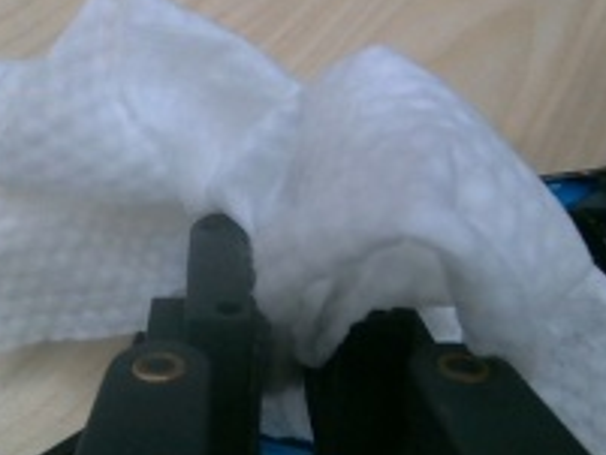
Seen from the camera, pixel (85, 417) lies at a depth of 118 millimetres.
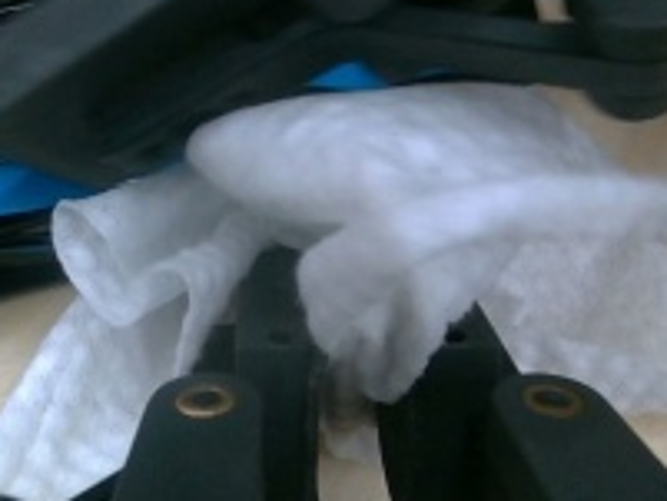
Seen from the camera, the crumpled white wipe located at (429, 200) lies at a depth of 68 millimetres.
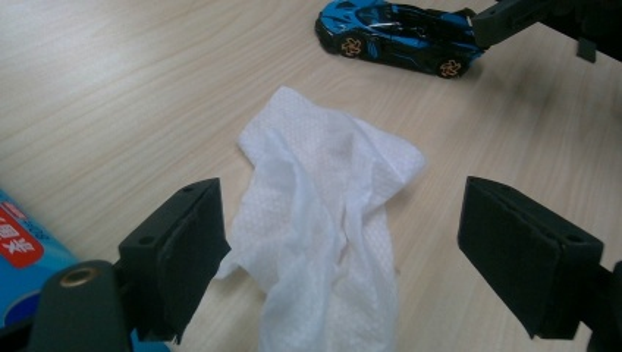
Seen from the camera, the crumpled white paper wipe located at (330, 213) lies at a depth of 189 millimetres.
